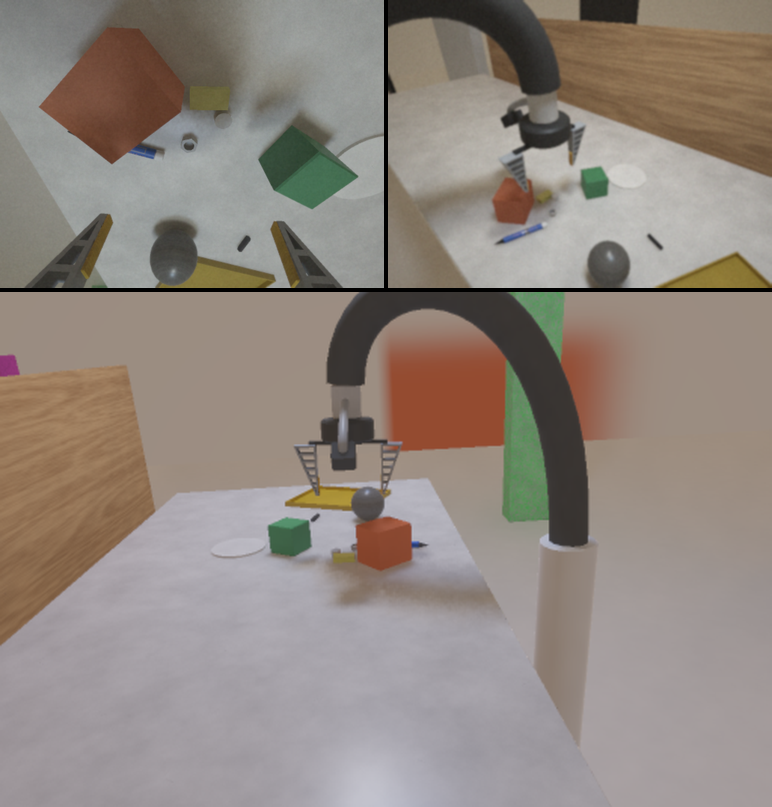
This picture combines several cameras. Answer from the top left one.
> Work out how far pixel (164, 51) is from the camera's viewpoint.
Estimated at 15 cm.
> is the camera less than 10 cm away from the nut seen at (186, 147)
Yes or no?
No
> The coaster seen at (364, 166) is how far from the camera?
Somewhere near 21 cm.
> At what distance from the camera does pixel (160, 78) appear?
About 12 cm from the camera.
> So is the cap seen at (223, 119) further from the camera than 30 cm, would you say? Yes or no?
No
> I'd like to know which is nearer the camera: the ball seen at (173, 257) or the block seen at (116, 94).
The block is nearer the lens.
